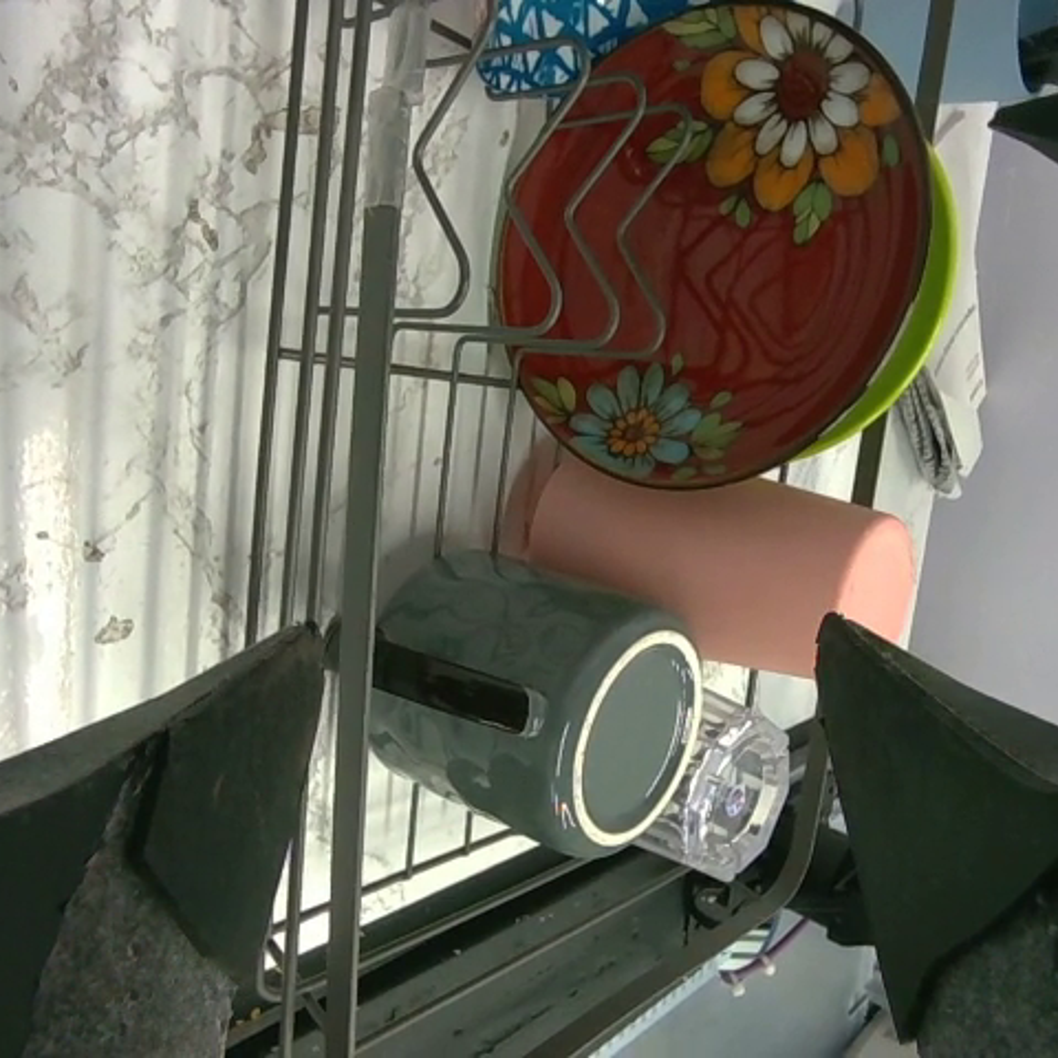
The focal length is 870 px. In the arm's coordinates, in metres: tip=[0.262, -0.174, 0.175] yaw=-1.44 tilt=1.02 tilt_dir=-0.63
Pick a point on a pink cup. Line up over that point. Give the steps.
Pink cup: pixel (719, 574)
Spot straight below the gripper: (374, 583)
Gap right in the image ≈ 0.141 m
Gap up in the image ≈ -0.027 m
Image right, in the arm's axes = (cos(yaw), sin(yaw)) = (cos(-1.44), sin(-1.44)) = (0.130, -0.991)
Image up, in the arm's axes = (-sin(yaw), cos(yaw)) = (0.991, 0.130)
Move = gap right × image right + gap up × image up = 0.141 × (0.130, -0.991) + (-0.027) × (0.991, 0.130) = (-0.008, -0.143) m
New position = tip + move = (0.262, -0.174) + (-0.008, -0.143) = (0.254, -0.317) m
Length of the move = √((-0.008)² + (-0.143)²) = 0.143 m
Lined up already (within 0.02 m)? 0.143 ≥ 0.02, so no
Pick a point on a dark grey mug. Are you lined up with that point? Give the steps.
Dark grey mug: pixel (523, 706)
Spot straight below the gripper: (374, 583)
Gap right in the image ≈ 0.056 m
Gap up in the image ≈ -0.050 m
Image right, in the arm's axes = (cos(yaw), sin(yaw)) = (cos(-1.44), sin(-1.44)) = (0.130, -0.991)
Image up, in the arm's axes = (-sin(yaw), cos(yaw)) = (0.991, 0.130)
Move = gap right × image right + gap up × image up = 0.056 × (0.130, -0.991) + (-0.050) × (0.991, 0.130) = (-0.042, -0.062) m
New position = tip + move = (0.262, -0.174) + (-0.042, -0.062) = (0.220, -0.236) m
Length of the move = √((-0.042)² + (-0.062)²) = 0.075 m
Lined up (within 0.02 m)? 0.075 ≥ 0.02, so no
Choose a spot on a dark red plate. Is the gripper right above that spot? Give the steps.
Dark red plate: pixel (719, 245)
Spot straight below the gripper: (374, 583)
Gap right in the image ≈ 0.155 m
Gap up in the image ≈ 0.082 m
Image right, in the arm's axes = (cos(yaw), sin(yaw)) = (cos(-1.44), sin(-1.44)) = (0.130, -0.991)
Image up, in the arm's axes = (-sin(yaw), cos(yaw)) = (0.991, 0.130)
Move = gap right × image right + gap up × image up = 0.155 × (0.130, -0.991) + 0.082 × (0.991, 0.130) = (0.101, -0.143) m
New position = tip + move = (0.262, -0.174) + (0.101, -0.143) = (0.363, -0.317) m
Length of the move = √(0.101² + (-0.143)²) = 0.175 m
Lined up (within 0.02 m)? 0.175 ≥ 0.02, so no
